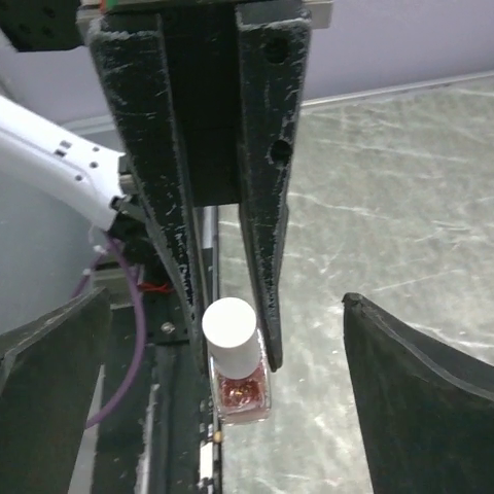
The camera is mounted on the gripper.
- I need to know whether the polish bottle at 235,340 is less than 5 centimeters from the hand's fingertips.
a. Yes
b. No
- a
